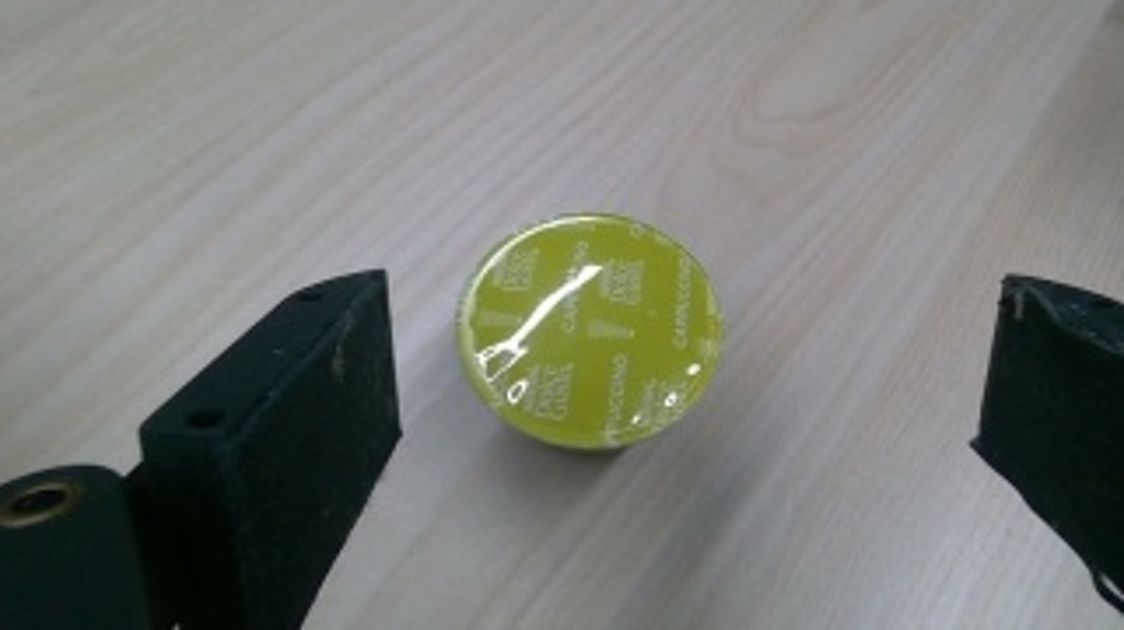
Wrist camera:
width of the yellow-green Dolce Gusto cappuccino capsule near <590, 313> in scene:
5.0 cm
